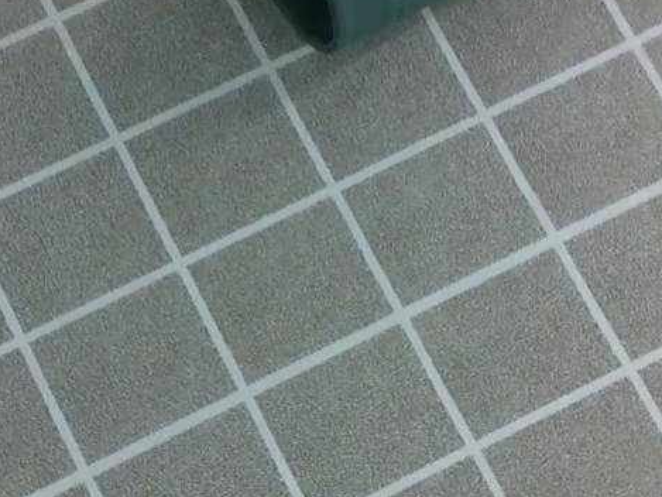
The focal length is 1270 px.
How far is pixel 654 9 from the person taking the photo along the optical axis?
15.26 inches

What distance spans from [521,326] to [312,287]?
59 mm

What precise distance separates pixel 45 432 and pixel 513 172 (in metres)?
0.150

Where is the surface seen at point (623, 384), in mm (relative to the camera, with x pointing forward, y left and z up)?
(361, -79, -38)

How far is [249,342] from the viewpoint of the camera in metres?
0.347

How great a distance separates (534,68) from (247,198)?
0.092 metres

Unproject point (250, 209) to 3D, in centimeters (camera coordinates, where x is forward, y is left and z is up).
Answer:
(35.6, 2.2, 1.1)

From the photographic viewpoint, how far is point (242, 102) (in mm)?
363

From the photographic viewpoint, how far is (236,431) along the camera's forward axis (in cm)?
34.1

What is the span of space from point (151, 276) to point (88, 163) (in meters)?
0.037

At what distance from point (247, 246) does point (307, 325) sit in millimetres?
27

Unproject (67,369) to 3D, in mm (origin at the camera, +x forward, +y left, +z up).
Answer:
(339, 71, -33)

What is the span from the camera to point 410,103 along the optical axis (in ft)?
1.213

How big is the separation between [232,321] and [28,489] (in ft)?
0.233

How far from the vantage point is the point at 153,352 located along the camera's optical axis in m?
0.343

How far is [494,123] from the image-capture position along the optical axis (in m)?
0.372

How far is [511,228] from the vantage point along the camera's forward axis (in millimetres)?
366

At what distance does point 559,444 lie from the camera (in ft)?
1.163
